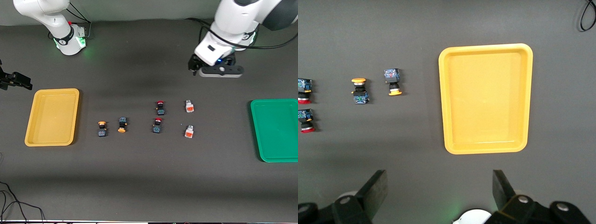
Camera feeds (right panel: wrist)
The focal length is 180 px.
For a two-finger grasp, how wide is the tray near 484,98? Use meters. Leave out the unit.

0.266

